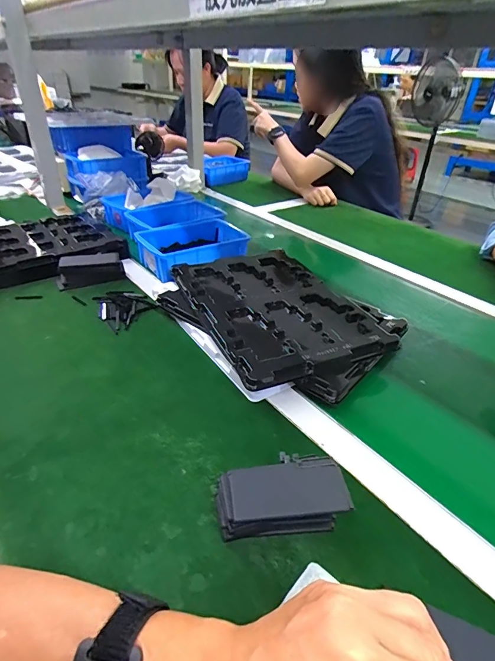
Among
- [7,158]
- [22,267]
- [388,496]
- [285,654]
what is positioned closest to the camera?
[285,654]

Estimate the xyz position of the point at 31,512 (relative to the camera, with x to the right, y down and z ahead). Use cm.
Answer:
(-19.3, 16.2, 34.7)

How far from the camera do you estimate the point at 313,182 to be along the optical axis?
121.4cm

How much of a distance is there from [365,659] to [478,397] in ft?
3.454

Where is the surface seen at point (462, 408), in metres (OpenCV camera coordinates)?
(0.588, 0.212, 1.063)

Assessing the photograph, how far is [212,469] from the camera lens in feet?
1.296

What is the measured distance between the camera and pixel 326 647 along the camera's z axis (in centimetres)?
17.6

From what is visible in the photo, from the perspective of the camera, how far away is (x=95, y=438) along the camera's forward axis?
0.425 meters

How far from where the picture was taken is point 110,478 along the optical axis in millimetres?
383

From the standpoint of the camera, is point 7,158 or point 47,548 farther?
point 7,158

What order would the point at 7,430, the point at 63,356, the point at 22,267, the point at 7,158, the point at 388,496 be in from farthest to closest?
the point at 7,158, the point at 22,267, the point at 63,356, the point at 7,430, the point at 388,496

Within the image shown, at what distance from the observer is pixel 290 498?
32.5 cm

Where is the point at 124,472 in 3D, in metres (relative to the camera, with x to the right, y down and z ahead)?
(-0.123, 0.142, 0.390)

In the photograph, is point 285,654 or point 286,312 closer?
point 285,654

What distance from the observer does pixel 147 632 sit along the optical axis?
21.2 cm

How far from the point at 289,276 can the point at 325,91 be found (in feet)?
2.708

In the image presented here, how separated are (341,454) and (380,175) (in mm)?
1065

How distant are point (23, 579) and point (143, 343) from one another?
34.1cm

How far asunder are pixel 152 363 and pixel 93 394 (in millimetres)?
84

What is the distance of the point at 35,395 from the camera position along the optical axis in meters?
0.471

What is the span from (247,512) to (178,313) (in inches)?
13.80

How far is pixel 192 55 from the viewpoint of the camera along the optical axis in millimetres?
1107

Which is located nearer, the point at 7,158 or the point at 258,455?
the point at 258,455
